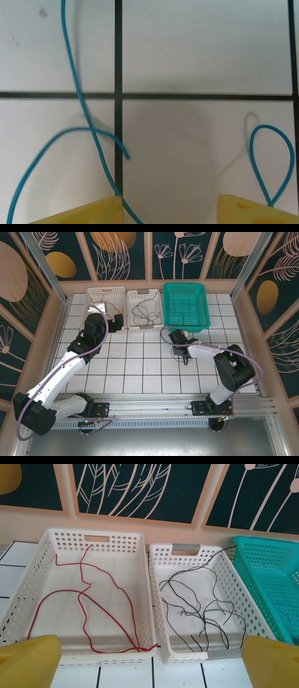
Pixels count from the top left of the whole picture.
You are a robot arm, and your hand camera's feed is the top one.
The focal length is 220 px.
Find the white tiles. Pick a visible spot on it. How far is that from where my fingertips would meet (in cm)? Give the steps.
Where the fingertips would meet: at (170, 207), depth ~ 9.3 cm
White tiles: at (210, 46), depth ~ 12.0 cm
Forward = object depth - fingertip depth = 12.0 - 9.3 = 2.7 cm
Right of the fingertips ~ 2.3 cm
Down from the fingertips ~ -7.8 cm
Straight-line distance = sqrt(forward**2 + right**2 + down**2) = sqrt(2.7**2 + 2.3**2 + (-7.8)**2) = 8.6 cm
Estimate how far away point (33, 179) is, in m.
0.104
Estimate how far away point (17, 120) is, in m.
0.105
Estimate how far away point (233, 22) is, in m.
0.123
